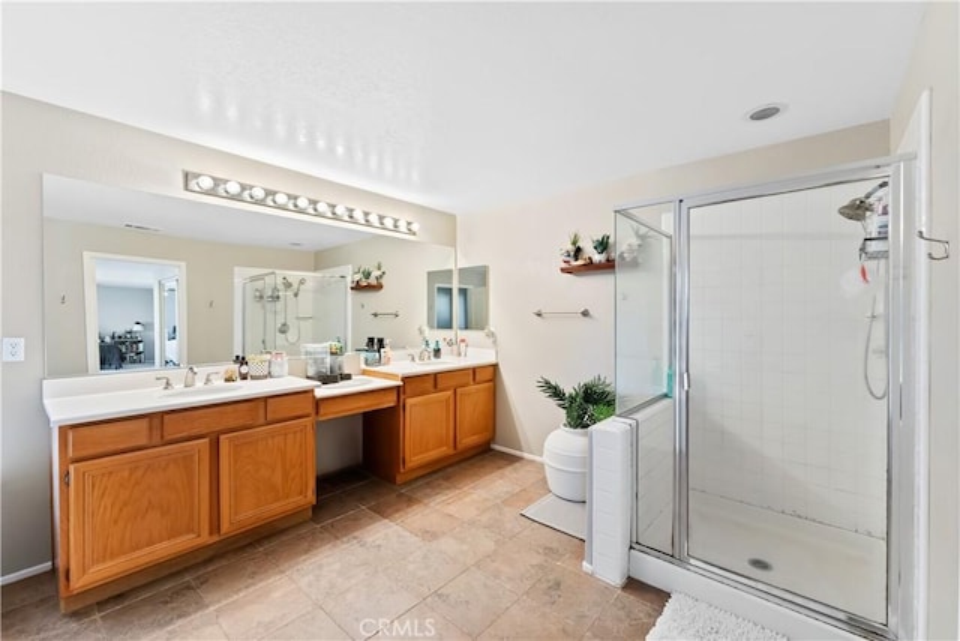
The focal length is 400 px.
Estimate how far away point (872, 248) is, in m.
1.895
